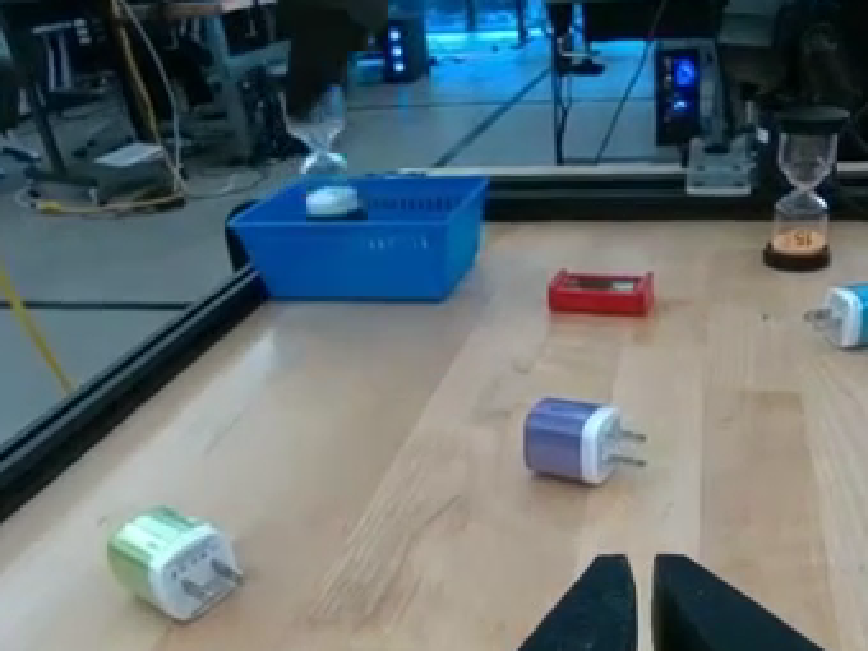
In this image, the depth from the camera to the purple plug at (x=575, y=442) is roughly fourteen inches.
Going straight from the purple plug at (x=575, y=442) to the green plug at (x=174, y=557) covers six inches.
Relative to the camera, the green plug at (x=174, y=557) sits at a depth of eleven inches.
